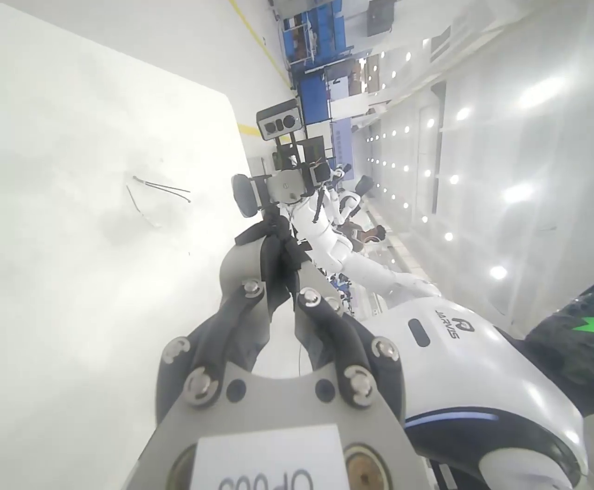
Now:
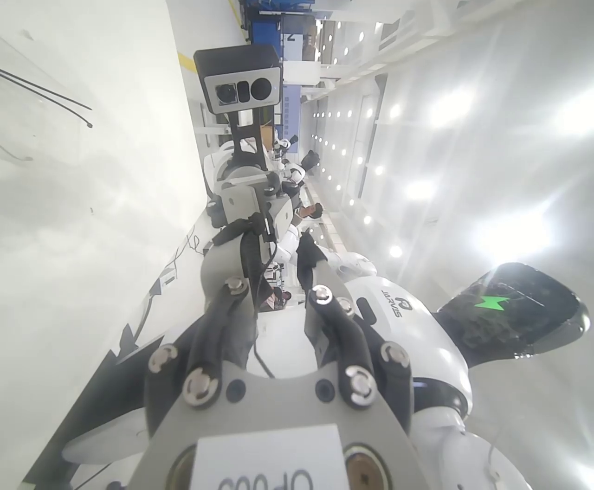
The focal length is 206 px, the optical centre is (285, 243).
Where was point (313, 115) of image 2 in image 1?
[366, 140]
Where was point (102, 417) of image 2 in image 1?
hidden
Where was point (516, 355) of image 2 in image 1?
out of view
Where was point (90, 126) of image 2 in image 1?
[189, 202]
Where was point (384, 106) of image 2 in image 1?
[448, 113]
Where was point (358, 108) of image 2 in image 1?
[417, 122]
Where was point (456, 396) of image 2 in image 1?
[553, 442]
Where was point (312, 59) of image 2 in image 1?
[358, 92]
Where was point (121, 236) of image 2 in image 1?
[206, 270]
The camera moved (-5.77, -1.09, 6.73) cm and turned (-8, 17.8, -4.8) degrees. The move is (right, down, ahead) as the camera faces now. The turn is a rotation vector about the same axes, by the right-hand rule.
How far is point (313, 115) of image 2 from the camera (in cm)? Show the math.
In image 1: (366, 140)
Lens distortion: small
Corrected for the turn = (366, 140) rotated by (8, -17.8, 4.8) degrees = (311, 116)
Disparity in x = 311 - 313 = -2 px, too small to triangulate
Depth by eye ~ 667.1 cm
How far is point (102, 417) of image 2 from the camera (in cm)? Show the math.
In image 1: hidden, so can't triangulate
Depth by eye ~ 53.0 cm
